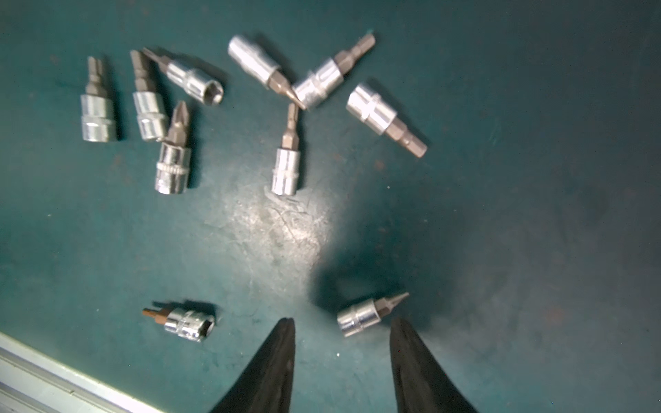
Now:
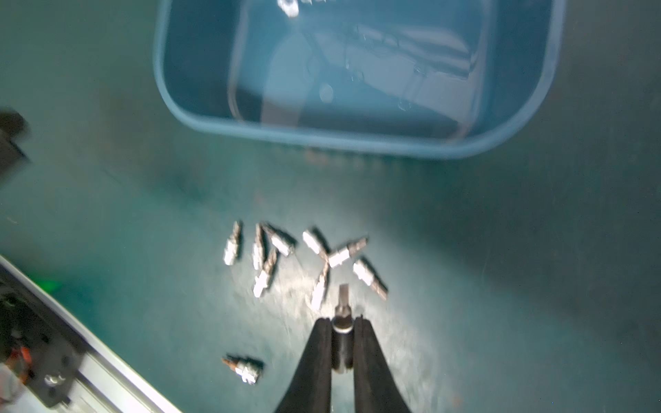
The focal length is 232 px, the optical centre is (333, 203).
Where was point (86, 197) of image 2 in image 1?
out of view
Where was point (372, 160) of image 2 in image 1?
out of view
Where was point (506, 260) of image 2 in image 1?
out of view
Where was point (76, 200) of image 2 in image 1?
out of view
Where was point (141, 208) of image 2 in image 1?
out of view
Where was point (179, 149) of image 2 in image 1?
out of view
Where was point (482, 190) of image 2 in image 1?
out of view
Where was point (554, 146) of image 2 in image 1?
out of view
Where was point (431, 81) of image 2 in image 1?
out of view
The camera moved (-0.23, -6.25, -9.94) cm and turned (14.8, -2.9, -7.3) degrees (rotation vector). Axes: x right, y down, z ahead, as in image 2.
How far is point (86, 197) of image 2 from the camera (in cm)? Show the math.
Same point in image 1: out of view, so can't triangulate
Depth ≈ 26.3 cm
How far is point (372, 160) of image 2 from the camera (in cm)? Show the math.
Same point in image 1: out of view, so can't triangulate
Depth ≈ 20.4 cm
